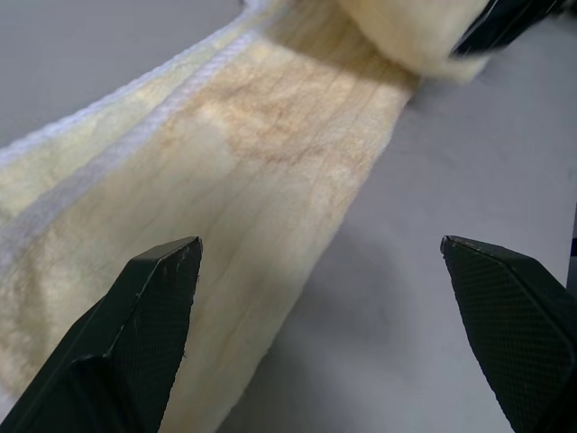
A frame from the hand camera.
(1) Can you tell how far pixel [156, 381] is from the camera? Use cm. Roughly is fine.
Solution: 7 cm
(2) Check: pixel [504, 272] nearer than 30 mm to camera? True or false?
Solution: False
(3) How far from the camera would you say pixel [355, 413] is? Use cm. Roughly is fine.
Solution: 12 cm
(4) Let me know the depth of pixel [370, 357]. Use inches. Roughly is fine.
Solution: 5 in
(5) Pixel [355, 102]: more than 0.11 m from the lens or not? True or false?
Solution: True
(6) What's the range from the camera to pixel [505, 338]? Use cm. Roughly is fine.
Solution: 7 cm
